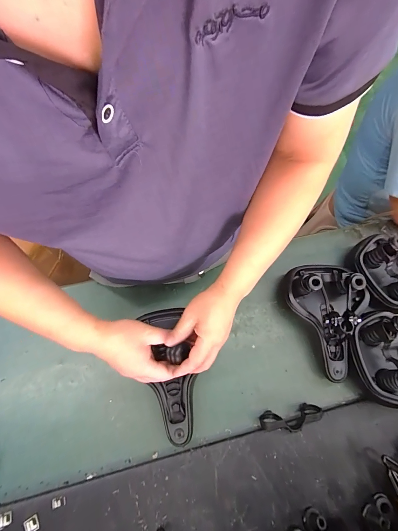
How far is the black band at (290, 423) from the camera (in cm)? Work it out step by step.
Opposite edges: (260, 425), (322, 413)
Actual size ≈ 12.8 cm
Size in pixels = √((322 − 260)² + (425 − 413)²) = 63 px
Focal length ≈ 270 px
Distance = focal length × actual size ÷ size in pixels = 270 × 12.8 ÷ 63 = 54.9 cm
